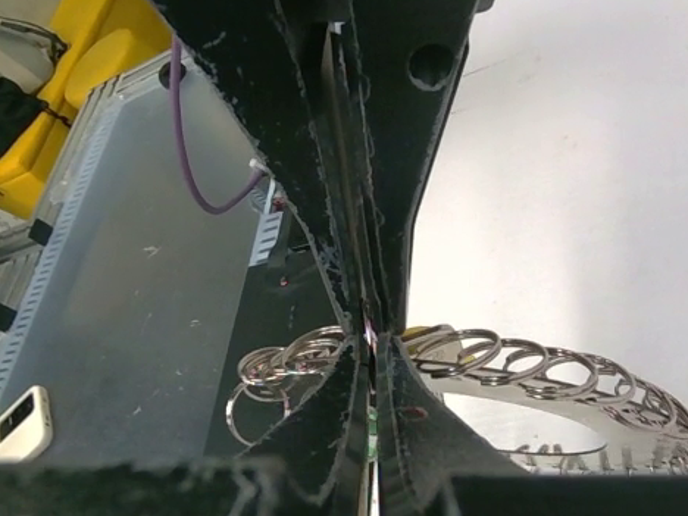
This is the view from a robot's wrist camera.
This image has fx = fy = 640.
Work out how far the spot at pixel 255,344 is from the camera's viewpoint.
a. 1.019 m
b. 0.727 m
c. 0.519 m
c. 0.519 m
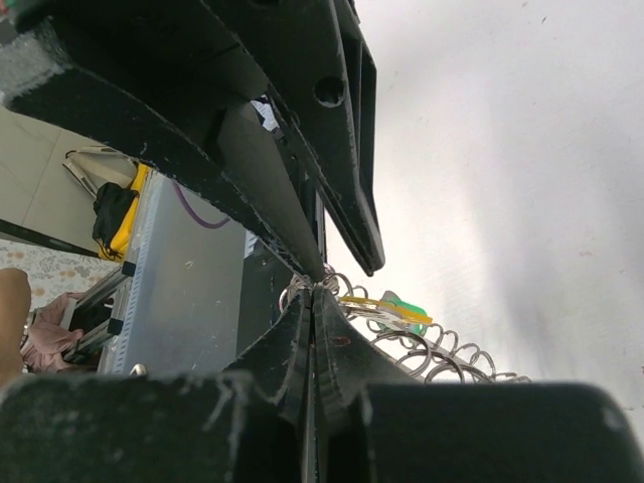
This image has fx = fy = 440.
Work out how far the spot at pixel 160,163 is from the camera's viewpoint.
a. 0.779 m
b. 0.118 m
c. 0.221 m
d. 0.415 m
b. 0.118 m
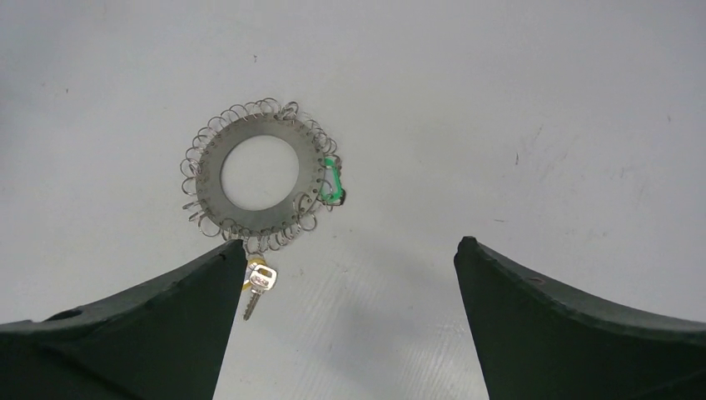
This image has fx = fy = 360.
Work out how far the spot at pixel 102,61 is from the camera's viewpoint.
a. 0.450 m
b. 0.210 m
a. 0.450 m
